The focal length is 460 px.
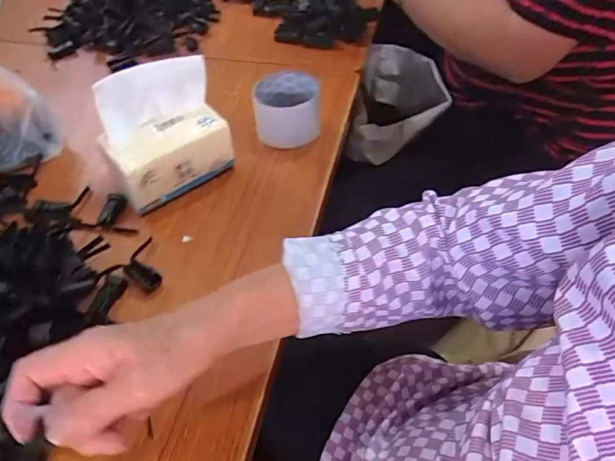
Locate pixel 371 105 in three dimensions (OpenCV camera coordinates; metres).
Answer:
(0.131, -0.262, 0.989)

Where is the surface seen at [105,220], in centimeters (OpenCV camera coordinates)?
(-22.6, -1.1, 49.7)

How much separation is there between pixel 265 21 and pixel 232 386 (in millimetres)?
667

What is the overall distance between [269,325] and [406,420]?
167mm

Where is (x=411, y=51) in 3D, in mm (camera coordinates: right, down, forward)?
(200, -351, 937)

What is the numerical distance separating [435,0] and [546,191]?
46.2 centimetres

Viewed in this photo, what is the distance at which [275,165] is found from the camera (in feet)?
1.91

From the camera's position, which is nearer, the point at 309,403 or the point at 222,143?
the point at 222,143

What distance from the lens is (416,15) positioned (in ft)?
2.25

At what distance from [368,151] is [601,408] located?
0.59 meters

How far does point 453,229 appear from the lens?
1.185 ft

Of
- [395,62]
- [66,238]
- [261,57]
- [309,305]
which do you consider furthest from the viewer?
[395,62]

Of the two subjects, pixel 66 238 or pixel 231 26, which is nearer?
pixel 66 238

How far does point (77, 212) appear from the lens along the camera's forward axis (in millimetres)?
523

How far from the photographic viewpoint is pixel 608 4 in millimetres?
570

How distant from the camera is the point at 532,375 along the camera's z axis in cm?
29.7

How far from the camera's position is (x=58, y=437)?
0.25 meters

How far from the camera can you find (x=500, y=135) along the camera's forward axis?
0.74 metres

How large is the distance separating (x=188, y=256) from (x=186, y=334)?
0.702ft

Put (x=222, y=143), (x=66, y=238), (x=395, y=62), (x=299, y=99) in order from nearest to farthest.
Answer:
(x=66, y=238), (x=222, y=143), (x=299, y=99), (x=395, y=62)

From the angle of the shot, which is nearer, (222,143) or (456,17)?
(222,143)

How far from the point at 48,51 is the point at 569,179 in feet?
2.63

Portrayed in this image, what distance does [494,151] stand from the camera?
730 mm
